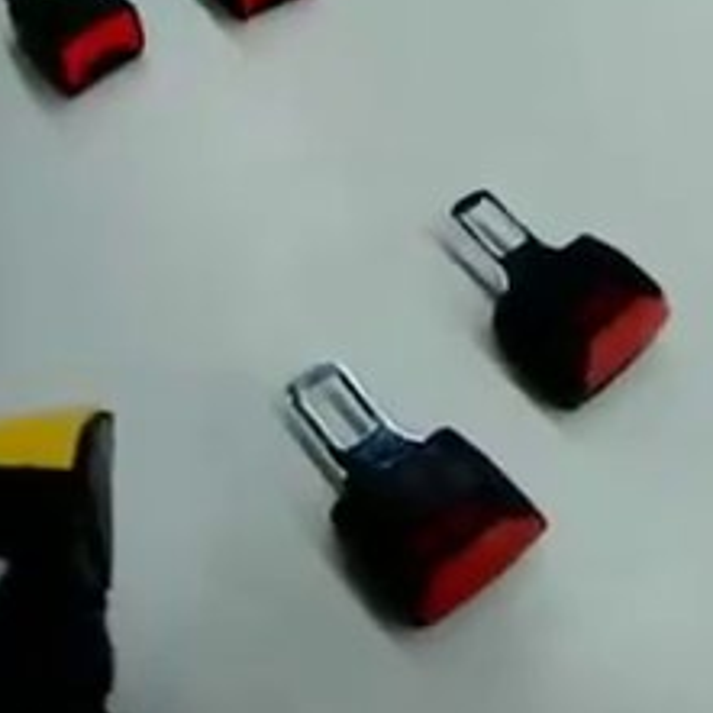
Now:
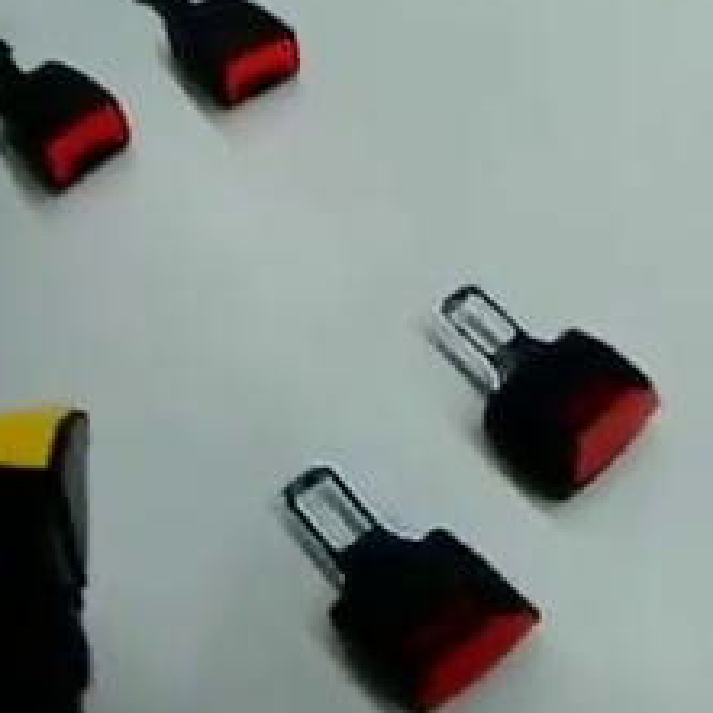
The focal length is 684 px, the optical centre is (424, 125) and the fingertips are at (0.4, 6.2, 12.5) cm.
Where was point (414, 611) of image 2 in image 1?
[418, 516]
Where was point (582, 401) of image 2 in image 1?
[593, 307]
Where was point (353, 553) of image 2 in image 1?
[356, 453]
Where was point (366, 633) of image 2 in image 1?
[367, 540]
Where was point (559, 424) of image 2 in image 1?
[569, 329]
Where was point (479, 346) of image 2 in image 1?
[488, 250]
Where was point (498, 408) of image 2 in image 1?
[507, 312]
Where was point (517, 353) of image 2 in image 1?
[527, 258]
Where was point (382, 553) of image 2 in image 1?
[386, 454]
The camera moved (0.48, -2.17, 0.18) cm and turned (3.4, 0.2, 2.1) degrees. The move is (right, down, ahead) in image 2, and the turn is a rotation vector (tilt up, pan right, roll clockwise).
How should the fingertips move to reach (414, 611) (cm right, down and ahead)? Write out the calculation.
Match in image 1: (418, 516)
Lens distortion: too large to triangulate
Depth ≈ 16.0 cm
Right of the camera ≈ -0.3 cm
Down from the camera ≈ 13.9 cm
From the fingertips = (right, down, depth) - fingertips = (-0.3, 13.9, 16.0) - (0.4, 6.2, 12.5) = (-0.7, 7.7, 3.5) cm
Between the fingers? no
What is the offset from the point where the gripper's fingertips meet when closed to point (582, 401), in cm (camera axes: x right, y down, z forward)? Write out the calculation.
Match in image 1: (593, 307)
Lens distortion: too large to triangulate
Depth ≈ 20.7 cm
Right of the camera ≈ 5.2 cm
Down from the camera ≈ 9.1 cm
From the fingertips = (right, down, depth) - fingertips = (5.2, 9.1, 20.7) - (0.4, 6.2, 12.5) = (4.8, 2.9, 8.2) cm
Between the fingers? no
